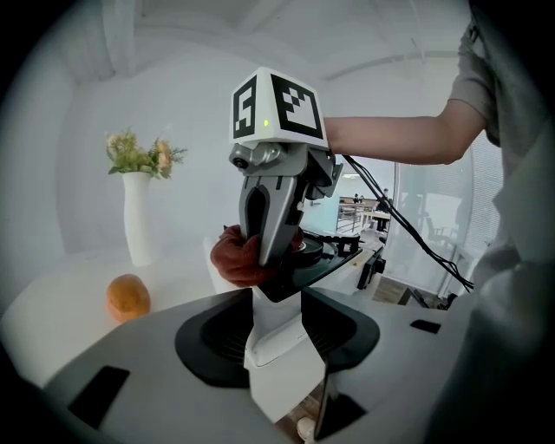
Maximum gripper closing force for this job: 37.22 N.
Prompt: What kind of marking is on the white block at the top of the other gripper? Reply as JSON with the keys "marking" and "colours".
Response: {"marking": "square fiducial marker pattern", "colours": ["black", "white"]}

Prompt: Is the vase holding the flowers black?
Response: No, the vase holding the flowers is white.

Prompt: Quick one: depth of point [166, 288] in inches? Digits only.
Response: 7.8

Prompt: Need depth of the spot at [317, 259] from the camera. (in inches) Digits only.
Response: 7.7

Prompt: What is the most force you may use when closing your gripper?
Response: 37.22 N

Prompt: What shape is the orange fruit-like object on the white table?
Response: Rounded, slightly oval

